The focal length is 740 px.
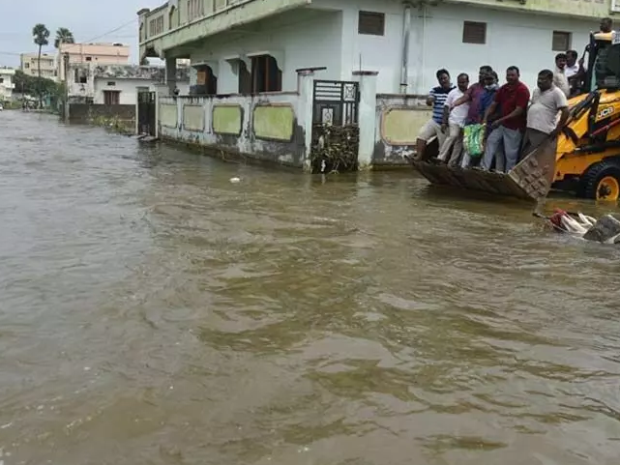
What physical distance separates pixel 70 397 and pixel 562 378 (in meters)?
2.57

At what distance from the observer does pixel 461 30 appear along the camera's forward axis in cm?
1831

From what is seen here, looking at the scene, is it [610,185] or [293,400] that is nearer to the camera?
[293,400]

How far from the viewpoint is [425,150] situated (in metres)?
11.8

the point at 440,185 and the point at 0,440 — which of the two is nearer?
the point at 0,440

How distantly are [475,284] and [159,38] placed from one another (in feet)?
82.5

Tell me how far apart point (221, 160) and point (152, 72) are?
41.4m

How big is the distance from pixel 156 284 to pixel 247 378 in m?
2.04

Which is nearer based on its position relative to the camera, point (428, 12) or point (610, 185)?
point (610, 185)

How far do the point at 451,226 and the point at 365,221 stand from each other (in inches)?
40.4

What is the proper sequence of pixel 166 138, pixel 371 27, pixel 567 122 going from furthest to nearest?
pixel 166 138
pixel 371 27
pixel 567 122

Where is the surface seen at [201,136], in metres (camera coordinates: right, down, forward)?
(-3.16, -2.79, 21.49)

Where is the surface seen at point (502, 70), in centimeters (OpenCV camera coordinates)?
(495, -419, 1903)

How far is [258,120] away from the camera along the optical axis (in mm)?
16843

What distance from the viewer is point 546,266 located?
6.68 m

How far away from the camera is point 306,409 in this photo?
11.8 ft

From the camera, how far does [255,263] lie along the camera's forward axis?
658 centimetres

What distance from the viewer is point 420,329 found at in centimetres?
482

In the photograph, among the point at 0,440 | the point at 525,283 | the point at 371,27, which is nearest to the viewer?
the point at 0,440

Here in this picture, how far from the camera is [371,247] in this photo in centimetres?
738

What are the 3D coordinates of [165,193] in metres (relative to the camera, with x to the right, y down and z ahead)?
(-2.23, -0.60, 11.40)

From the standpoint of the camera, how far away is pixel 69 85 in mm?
63014

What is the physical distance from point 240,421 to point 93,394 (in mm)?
777
